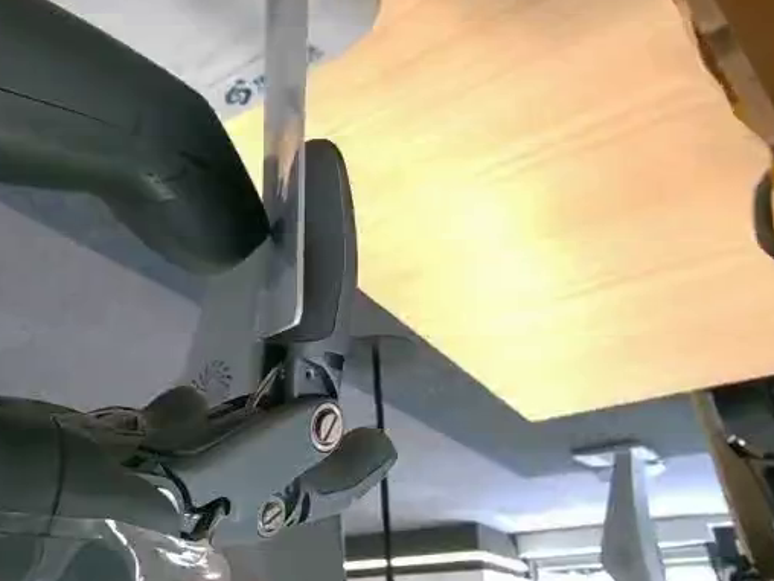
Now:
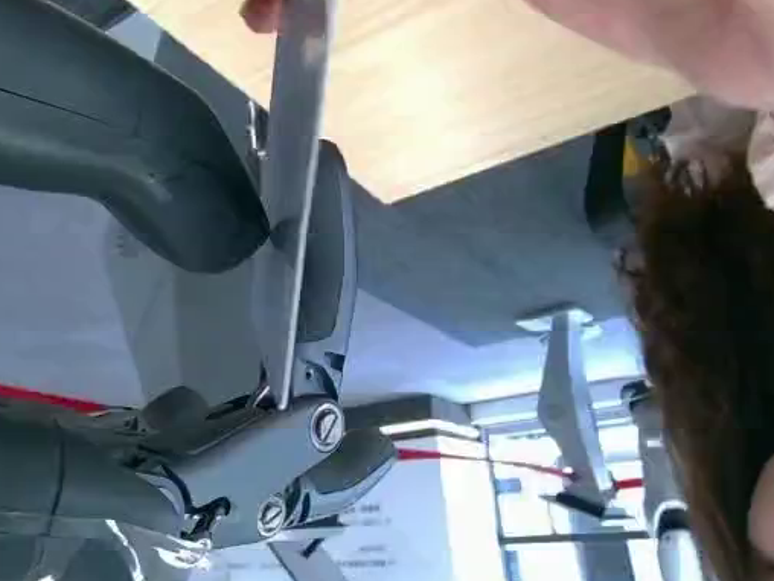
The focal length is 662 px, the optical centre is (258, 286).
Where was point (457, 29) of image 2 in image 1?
[672, 292]
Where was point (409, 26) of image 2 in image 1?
[620, 289]
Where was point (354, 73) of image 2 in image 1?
[545, 324]
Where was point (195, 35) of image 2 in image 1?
[389, 291]
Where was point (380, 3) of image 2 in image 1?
[597, 271]
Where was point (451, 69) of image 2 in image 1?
[651, 322]
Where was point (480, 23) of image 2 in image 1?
[699, 288]
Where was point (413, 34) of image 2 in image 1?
[623, 295]
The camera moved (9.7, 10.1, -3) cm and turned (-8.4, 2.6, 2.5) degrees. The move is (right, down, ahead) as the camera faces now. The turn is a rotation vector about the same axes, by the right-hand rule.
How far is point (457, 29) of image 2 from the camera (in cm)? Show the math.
In image 1: (672, 292)
Lens distortion: small
With the camera's turn undone = (672, 292) rotated by (8.4, -2.6, -2.5) degrees = (633, 178)
Shift in x = 633 - 457 = 176 px
Pixels from centre = 633 - 258 = 375 px
Depth = (focal length · move right - pixels from centre · move ahead) / shift = (662 · 9.7 - 375 · (-3)) / 176 = (6421.4 - (-1125)) / 176 = 7546.4 / 176 = 42.9 cm
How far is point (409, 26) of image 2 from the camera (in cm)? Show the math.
In image 1: (620, 289)
Lens distortion: small
With the camera's turn undone = (620, 289) rotated by (8.4, -2.6, -2.5) degrees = (584, 177)
Shift in x = 584 - 409 = 175 px
Pixels from centre = 584 - 258 = 326 px
Depth = (focal length · move right - pixels from centre · move ahead) / shift = (662 · 9.7 - 326 · (-3)) / 175 = (6421.4 - (-978)) / 175 = 7399.4 / 175 = 42.3 cm
